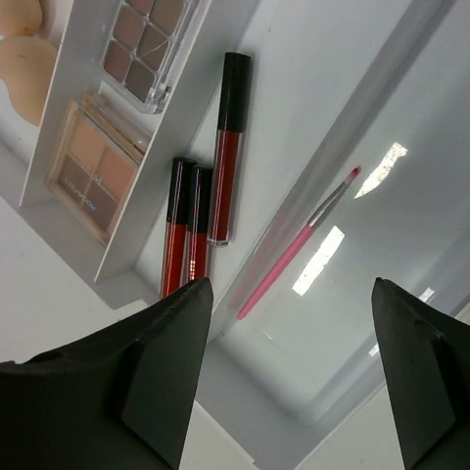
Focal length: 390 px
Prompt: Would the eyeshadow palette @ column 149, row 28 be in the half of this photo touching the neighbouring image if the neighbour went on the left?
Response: yes

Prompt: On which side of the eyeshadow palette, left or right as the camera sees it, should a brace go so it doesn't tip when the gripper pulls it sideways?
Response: right

